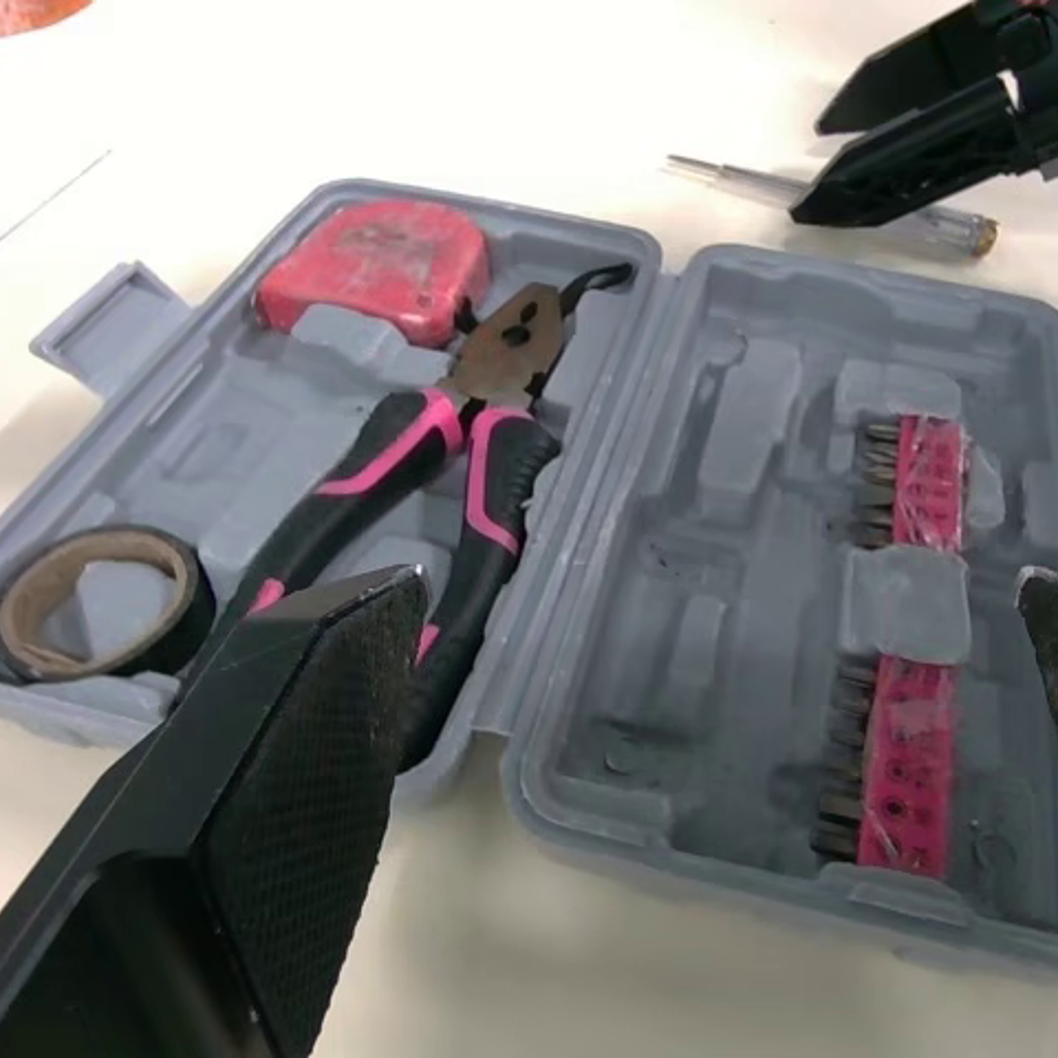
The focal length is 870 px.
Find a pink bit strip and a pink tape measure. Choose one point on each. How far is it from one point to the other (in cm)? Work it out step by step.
Pink bit strip: pixel (909, 763), depth: about 17.4 cm
Pink tape measure: pixel (373, 261), depth: about 26.1 cm
Difference across the image: about 18.6 cm
Depth difference = 26.1 - 17.4 = 8.7 cm
Total distance = sqrt(difference across the image^2 + depth difference^2) = sqrt(18.6^2 + 8.7^2) = 20.5 cm
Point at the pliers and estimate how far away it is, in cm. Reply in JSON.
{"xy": [426, 474], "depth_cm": 22.3}
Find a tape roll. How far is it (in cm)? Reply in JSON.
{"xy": [91, 602], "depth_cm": 19.2}
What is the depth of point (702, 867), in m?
0.153
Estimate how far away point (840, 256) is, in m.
0.311
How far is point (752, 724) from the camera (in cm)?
18.7
